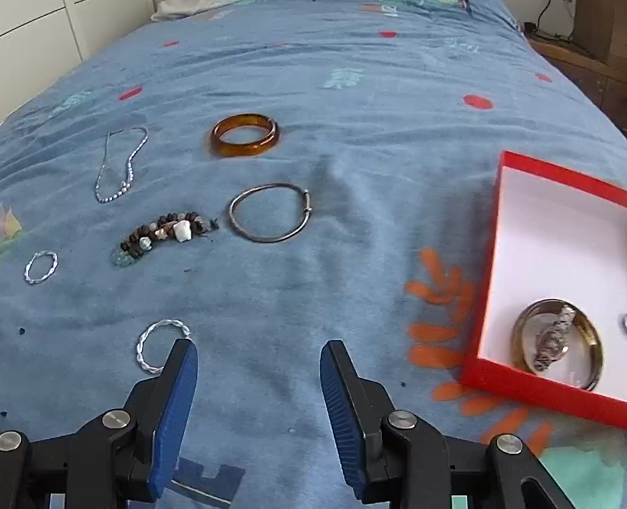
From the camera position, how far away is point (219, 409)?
0.623 feet

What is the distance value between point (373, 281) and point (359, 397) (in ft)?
0.518

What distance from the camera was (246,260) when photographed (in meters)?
0.262

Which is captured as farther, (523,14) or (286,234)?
(523,14)

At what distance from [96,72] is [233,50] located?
1.240ft

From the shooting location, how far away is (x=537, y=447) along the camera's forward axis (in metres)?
0.160

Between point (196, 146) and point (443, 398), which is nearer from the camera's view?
point (443, 398)

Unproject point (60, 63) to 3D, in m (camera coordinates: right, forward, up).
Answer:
(-1.020, 1.119, 0.813)

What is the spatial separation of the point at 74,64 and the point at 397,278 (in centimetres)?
166.6

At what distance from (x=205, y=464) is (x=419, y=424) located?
144 millimetres

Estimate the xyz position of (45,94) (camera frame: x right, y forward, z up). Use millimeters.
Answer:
(-656, 685, 411)

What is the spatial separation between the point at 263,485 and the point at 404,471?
13.1 cm

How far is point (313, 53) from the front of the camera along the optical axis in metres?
0.603

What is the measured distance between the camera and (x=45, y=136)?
448mm

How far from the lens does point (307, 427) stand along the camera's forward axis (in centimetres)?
18.3

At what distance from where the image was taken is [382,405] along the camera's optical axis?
0.084 m

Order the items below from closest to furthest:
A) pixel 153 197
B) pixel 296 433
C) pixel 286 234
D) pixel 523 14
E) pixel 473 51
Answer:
pixel 296 433
pixel 286 234
pixel 153 197
pixel 473 51
pixel 523 14

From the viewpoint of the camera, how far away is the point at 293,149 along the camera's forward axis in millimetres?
362

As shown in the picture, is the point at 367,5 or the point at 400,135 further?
the point at 367,5

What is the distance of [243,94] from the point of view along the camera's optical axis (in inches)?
18.50

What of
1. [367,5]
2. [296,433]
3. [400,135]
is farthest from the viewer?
[367,5]

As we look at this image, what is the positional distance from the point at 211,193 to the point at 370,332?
189 mm

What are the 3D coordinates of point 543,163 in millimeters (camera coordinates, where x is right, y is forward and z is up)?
(206, 274, 78)
